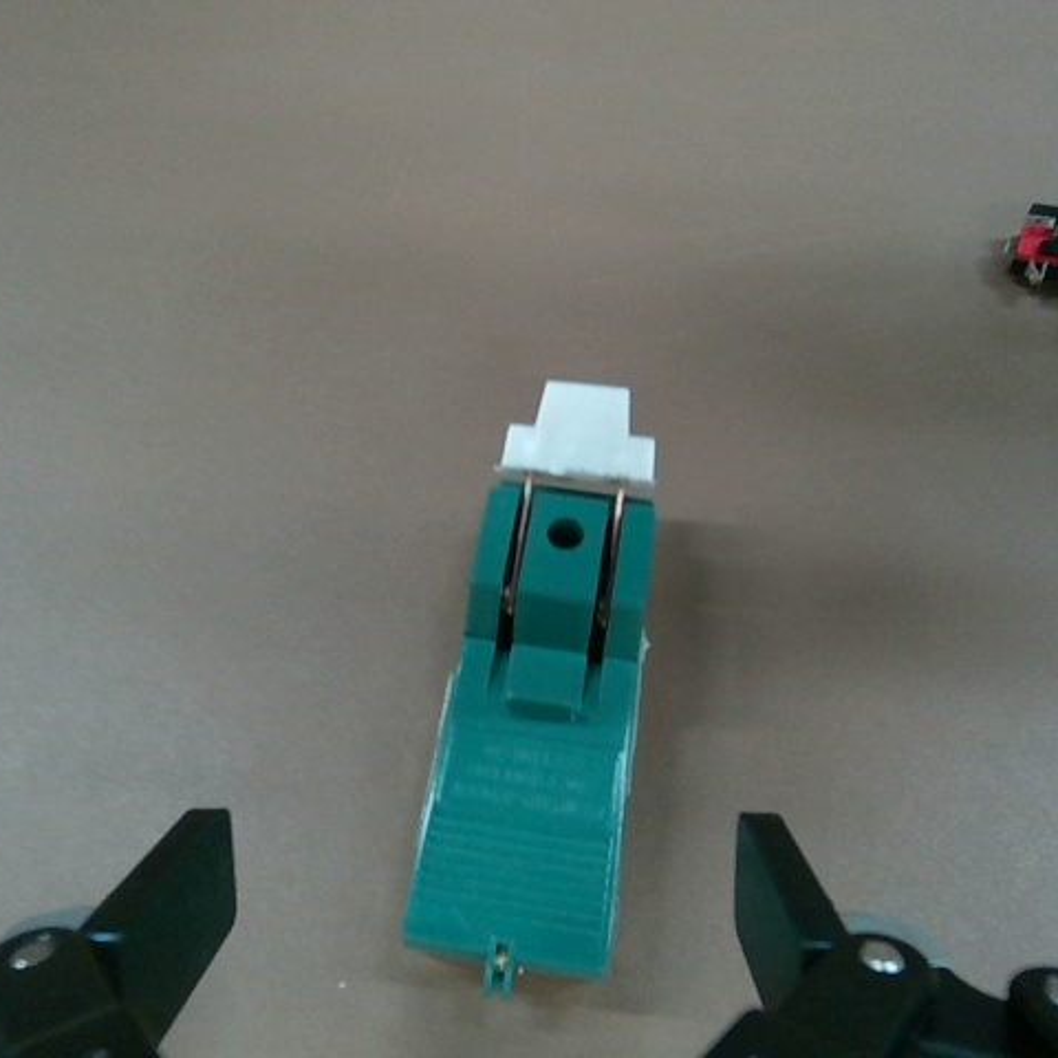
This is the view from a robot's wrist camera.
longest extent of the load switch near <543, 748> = 13.9 centimetres.
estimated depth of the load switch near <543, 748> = 19.1 centimetres.
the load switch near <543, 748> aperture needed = 4.4 centimetres.
